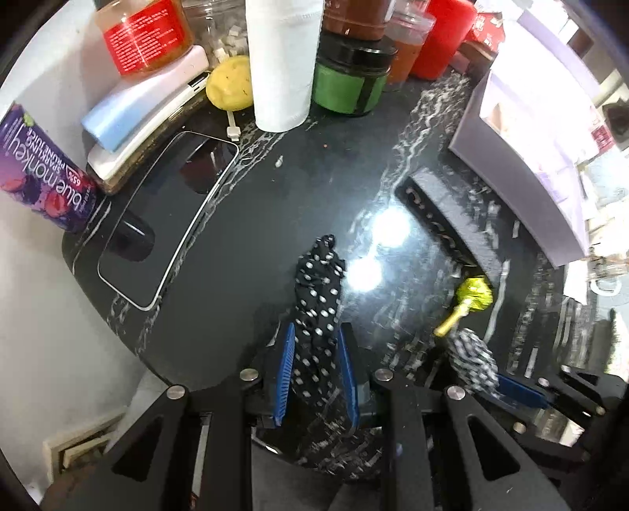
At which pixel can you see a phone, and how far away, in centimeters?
(165,228), 15.2 centimeters

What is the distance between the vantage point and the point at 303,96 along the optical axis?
6.20 inches

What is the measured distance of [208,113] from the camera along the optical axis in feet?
0.590

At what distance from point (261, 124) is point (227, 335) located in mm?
168

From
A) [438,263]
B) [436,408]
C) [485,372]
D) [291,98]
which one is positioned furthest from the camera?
[438,263]

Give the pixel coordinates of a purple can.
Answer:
[39,169]

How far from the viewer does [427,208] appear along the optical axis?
17.4cm

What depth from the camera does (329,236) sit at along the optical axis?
0.162 metres

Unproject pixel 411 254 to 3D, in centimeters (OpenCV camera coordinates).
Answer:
(7.4, -0.8, 17.2)

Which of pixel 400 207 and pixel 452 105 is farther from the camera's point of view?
pixel 452 105

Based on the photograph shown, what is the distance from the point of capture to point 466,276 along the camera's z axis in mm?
174

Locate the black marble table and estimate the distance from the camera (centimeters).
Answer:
(244, 275), 15.5 centimeters

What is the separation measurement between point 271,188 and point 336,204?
0.050 m

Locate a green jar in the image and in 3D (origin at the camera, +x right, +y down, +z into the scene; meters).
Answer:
(350, 83), at (0.030, -0.150, 0.155)

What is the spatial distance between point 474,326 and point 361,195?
0.144 meters

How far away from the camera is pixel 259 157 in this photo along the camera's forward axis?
176 millimetres

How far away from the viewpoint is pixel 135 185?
0.512ft

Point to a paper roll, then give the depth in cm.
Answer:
(283, 59), 11.2 cm

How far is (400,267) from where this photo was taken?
0.554ft

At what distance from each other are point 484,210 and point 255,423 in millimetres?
254

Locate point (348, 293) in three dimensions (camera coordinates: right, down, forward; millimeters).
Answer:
(24, 18, 161)

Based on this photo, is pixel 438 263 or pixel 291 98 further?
pixel 438 263
